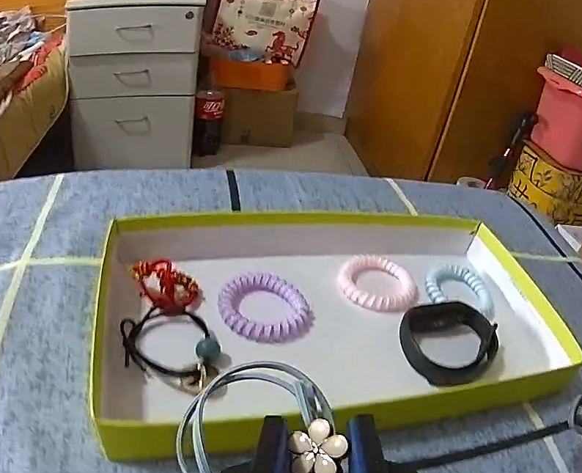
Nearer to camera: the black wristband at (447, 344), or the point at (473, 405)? the point at (473, 405)
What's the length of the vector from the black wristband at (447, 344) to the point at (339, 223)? approx. 11.2 cm
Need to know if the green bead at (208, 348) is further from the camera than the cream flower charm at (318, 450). yes
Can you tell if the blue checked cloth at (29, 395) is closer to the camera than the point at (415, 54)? yes
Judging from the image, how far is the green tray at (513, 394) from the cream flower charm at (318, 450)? approx. 17.1 cm
